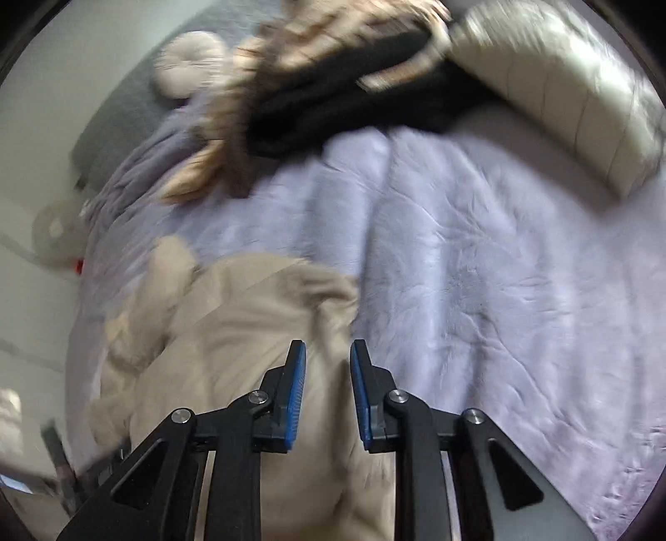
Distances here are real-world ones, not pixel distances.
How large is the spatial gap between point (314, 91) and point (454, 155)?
0.523ft

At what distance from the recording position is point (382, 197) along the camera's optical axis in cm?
19.4

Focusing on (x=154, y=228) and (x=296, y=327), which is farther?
(x=154, y=228)

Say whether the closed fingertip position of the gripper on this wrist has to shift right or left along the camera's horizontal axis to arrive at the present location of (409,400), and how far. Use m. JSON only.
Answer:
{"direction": "right", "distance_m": 0.024}

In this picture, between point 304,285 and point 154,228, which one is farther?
point 154,228

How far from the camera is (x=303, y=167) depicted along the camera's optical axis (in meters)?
0.277

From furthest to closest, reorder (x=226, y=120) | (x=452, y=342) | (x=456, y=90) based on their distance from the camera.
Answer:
1. (x=226, y=120)
2. (x=456, y=90)
3. (x=452, y=342)

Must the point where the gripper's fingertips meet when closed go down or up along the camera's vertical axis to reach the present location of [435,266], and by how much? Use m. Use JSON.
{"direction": "up", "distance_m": 0.048}

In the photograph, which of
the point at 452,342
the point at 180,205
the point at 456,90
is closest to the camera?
the point at 452,342

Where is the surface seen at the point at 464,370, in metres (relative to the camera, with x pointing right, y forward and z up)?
(0.083, 0.132, -0.052)

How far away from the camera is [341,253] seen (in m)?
0.197

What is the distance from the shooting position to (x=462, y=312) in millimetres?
145

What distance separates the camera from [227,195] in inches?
13.67

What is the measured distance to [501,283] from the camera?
137 millimetres

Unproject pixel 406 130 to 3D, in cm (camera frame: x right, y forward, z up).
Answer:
(8.0, 21.9, 15.6)

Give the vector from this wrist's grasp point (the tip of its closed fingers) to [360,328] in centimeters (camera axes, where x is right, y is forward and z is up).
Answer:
(2.1, 3.8, 0.7)

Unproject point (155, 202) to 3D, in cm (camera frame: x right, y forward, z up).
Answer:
(-48.8, 58.2, 23.2)

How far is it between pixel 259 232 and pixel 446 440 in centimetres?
26.0

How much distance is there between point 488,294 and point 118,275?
2.449ft

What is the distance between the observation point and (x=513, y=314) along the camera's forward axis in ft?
0.416

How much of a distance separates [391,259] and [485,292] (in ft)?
0.226

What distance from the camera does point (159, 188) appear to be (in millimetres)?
600

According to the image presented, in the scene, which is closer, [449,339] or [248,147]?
[449,339]

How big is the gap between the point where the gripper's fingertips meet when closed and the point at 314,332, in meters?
0.022

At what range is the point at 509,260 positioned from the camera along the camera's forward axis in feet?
0.453

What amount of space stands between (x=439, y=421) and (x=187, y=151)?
2.469 ft

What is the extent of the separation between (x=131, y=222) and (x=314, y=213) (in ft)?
2.547
